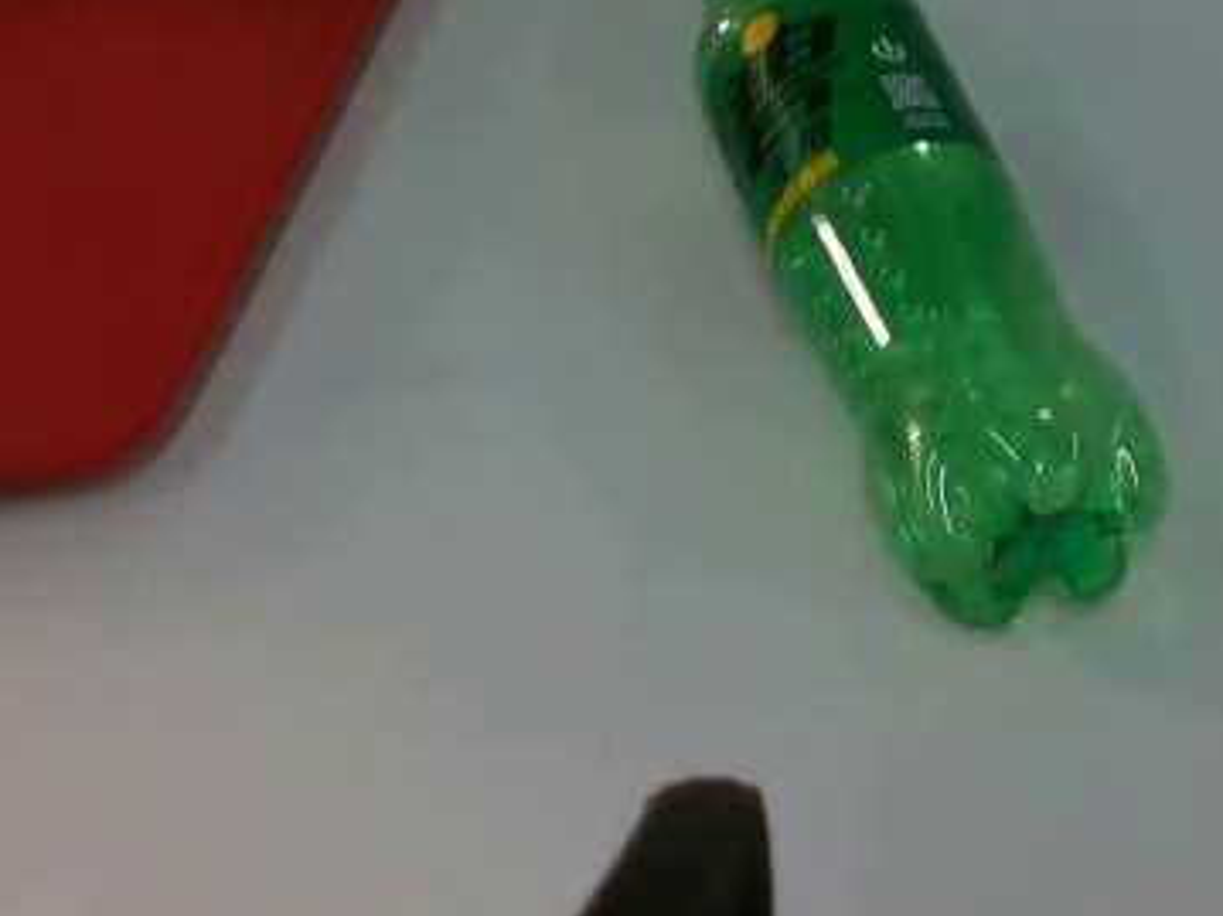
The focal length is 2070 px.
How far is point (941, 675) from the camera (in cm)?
44.8
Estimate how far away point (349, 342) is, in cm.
51.0
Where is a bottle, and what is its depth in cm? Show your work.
Pixel: (1013, 447)
Edges: (781, 285), (1006, 172)
Size in pixels = sqrt((1006 - 781)^2 + (285 - 172)^2) = 252 px
Real size: about 5.8 cm
Depth = focal length * real size / size in pixels = 2070 * 5.8 / 252 = 47.6 cm
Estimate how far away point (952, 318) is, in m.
0.453
